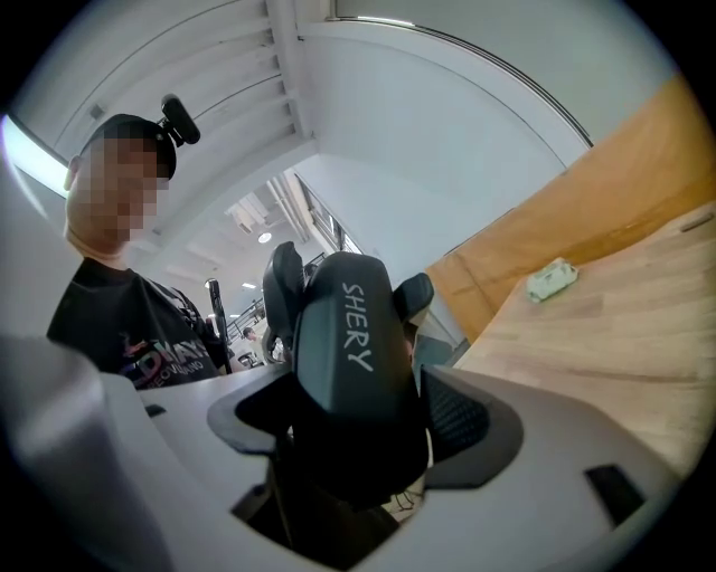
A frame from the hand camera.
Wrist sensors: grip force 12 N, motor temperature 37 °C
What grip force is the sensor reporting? 12 N
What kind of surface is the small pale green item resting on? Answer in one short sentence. It is resting on a light brown wooden surface.
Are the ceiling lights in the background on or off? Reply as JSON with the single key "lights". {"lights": "on"}
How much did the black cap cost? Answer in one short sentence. I can't tell the cap's price from the photo.
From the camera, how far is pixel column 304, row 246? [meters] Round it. 5.21 m.
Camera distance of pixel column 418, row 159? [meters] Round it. 0.73 m.
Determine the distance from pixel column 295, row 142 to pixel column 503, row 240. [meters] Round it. 1.89 m.
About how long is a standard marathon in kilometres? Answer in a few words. About 42.2 kilometres
